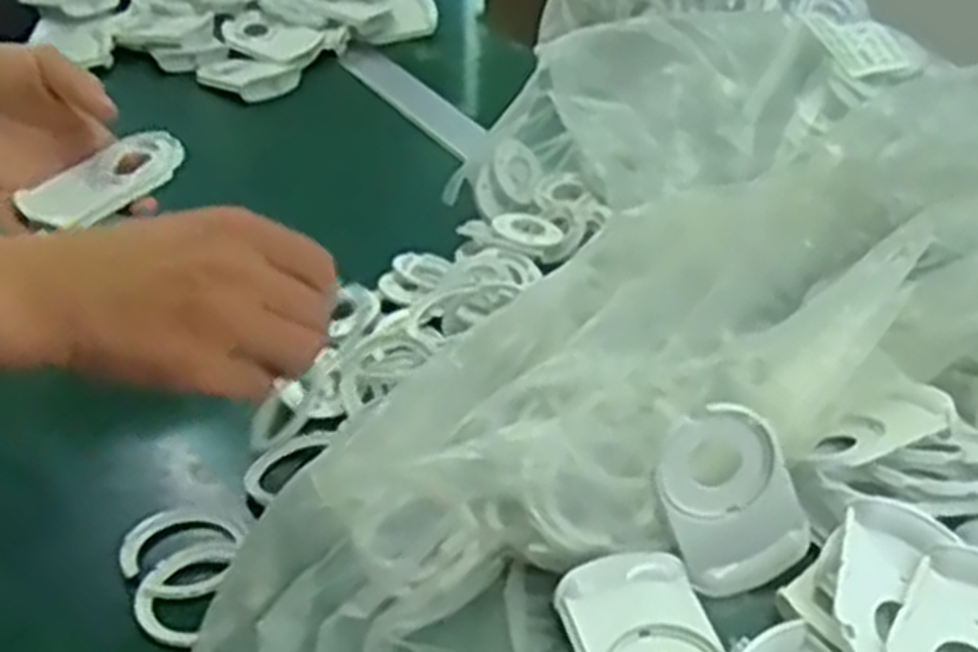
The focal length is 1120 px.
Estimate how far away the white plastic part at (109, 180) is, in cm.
60.6
